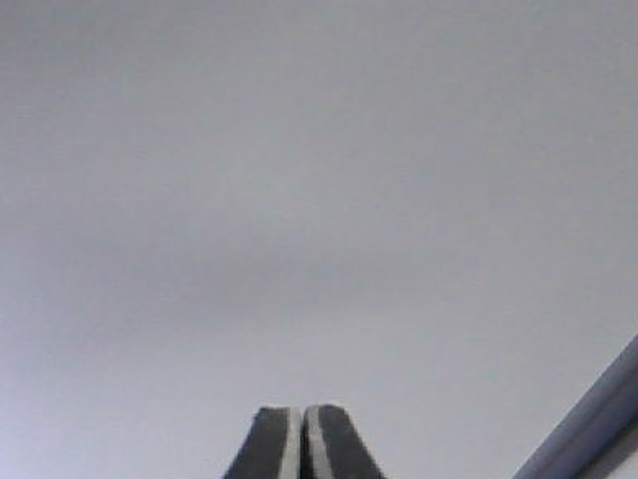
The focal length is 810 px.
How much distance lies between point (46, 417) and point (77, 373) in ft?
0.08

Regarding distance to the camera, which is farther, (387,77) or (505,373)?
(505,373)

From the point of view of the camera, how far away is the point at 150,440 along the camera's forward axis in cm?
24.8

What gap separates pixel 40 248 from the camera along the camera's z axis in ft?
0.65

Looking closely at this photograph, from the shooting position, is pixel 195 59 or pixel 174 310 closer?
pixel 195 59

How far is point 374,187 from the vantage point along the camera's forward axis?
0.590 feet

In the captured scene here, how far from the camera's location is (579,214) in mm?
181

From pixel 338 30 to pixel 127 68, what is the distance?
0.143 feet

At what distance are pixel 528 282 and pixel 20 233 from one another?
12.3cm

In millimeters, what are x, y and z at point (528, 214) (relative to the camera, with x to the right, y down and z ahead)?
(46, -5, 180)

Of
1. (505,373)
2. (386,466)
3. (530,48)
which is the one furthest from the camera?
(386,466)

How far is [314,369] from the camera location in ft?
0.71

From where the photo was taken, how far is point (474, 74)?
15.8 centimetres

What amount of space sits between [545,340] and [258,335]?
74 millimetres

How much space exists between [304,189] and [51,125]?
5.6cm

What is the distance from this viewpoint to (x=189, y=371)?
0.23 meters

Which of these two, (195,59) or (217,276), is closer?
(195,59)

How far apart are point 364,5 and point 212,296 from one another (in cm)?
8.8

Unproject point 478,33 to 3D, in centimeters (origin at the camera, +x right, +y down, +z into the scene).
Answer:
(2.9, -3.8, 15.2)

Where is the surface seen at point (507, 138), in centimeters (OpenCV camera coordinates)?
(3.9, -2.1, 16.9)

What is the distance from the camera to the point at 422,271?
19.8 cm

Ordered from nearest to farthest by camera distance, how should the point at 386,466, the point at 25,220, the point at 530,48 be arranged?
the point at 530,48
the point at 25,220
the point at 386,466

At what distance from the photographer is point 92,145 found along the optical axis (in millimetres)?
178
